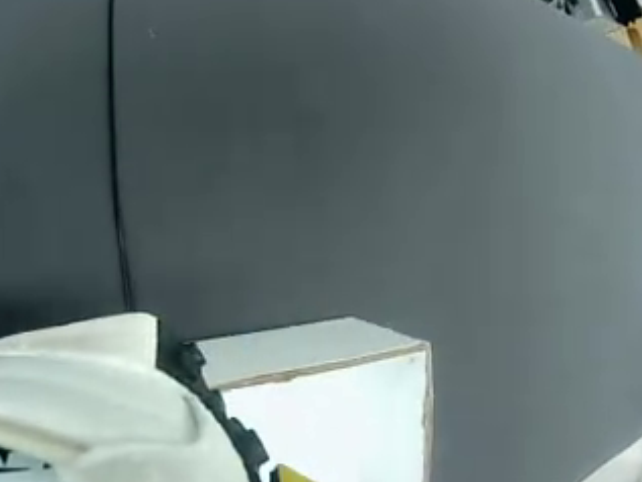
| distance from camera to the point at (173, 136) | 29 cm. |
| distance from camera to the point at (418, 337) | 37 cm. |
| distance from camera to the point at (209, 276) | 30 cm. |
